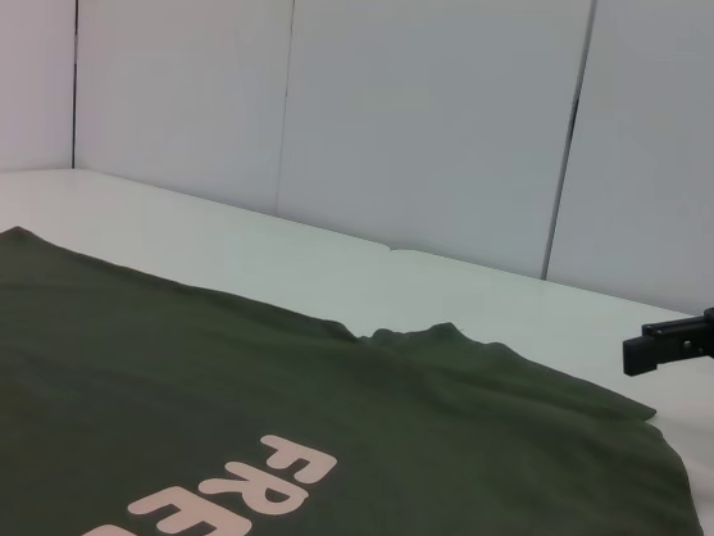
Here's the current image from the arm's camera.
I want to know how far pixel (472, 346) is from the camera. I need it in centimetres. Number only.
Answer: 60.8
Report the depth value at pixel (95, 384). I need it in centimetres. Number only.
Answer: 47.8
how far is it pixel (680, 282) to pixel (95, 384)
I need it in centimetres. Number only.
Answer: 59.4
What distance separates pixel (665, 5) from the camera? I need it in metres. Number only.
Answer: 0.770
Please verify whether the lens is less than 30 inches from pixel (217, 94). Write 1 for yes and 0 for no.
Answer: 0
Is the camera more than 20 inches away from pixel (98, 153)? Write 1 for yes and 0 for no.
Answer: 1
